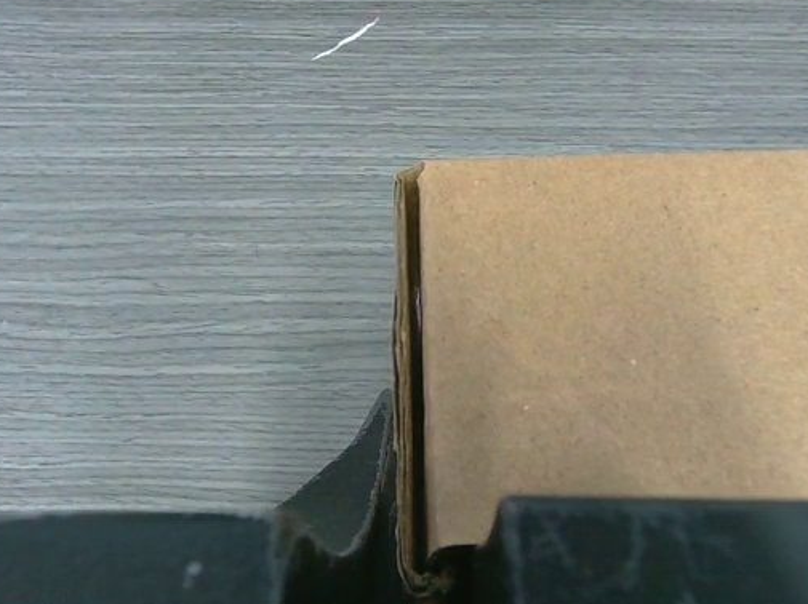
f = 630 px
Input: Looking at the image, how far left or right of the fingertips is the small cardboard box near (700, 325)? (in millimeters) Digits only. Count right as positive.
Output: 35
